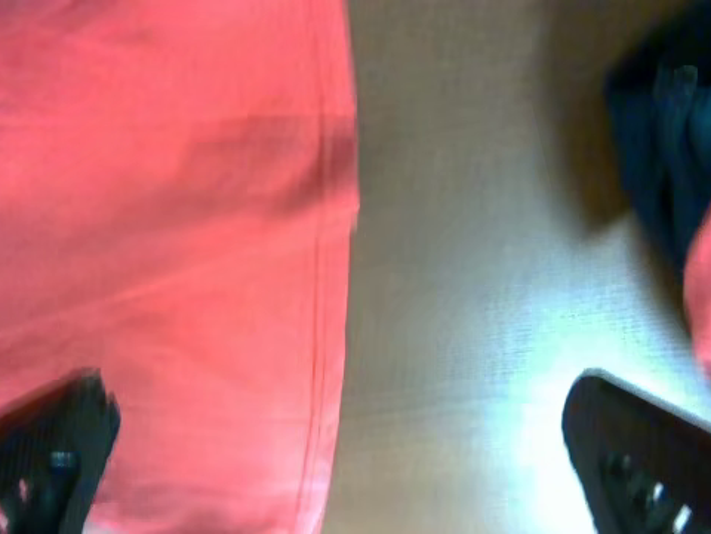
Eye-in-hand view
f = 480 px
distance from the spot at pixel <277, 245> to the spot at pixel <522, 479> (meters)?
Approximately 0.221 meters.

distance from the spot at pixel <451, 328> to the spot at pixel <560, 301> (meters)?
Approximately 0.064 meters.

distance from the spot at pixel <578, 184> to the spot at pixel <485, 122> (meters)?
Approximately 0.061 meters.

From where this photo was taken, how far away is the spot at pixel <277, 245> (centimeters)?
It's about 27.6 centimeters away.

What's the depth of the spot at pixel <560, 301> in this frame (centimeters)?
Roughly 28.2 centimeters.

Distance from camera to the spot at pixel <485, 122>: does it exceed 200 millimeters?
Yes.

